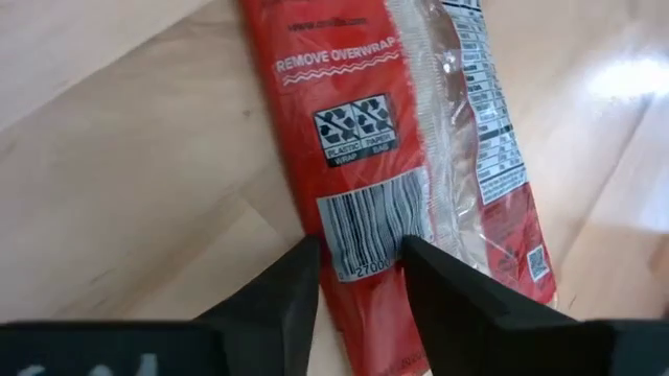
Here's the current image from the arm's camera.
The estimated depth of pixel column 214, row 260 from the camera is 9 centimeters.
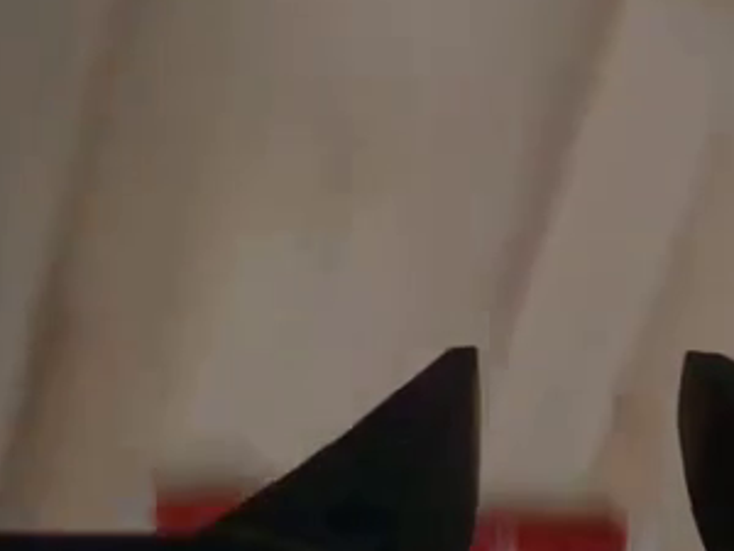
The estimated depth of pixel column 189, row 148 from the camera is 24 centimeters.
